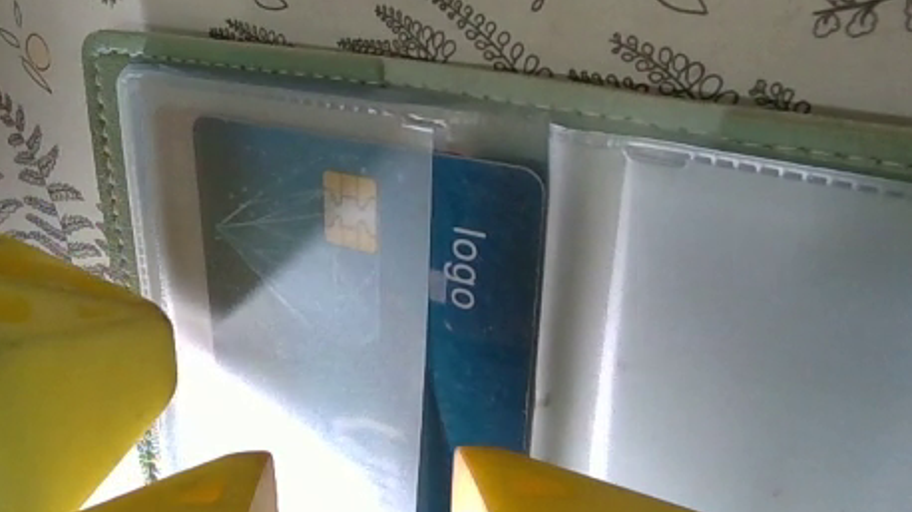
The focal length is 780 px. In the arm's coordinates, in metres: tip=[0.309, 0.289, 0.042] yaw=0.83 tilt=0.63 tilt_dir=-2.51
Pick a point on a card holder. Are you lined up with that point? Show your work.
Card holder: pixel (755, 279)
Where the gripper would land if it went straight down: (450, 404)
Offset right in the picture ~ 0.036 m
Offset up in the picture ~ 0.027 m
Picture right, in the arm's axes = (cos(yaw), sin(yaw)) = (cos(0.83), sin(0.83)) = (0.675, 0.738)
Picture up, in the arm's axes = (-sin(yaw), cos(yaw)) = (-0.738, 0.675)
Move = offset right * picture right + offset up * picture up = 0.036 * (0.675, 0.738) + 0.027 * (-0.738, 0.675) = (0.004, 0.045) m
Target = tip + move = (0.309, 0.289) + (0.004, 0.045) = (0.313, 0.334) m
Length of the move = sqrt(0.004**2 + 0.045**2) = 0.045 m
Lined up (within 0.02 m)? 0.045 >= 0.02, so no
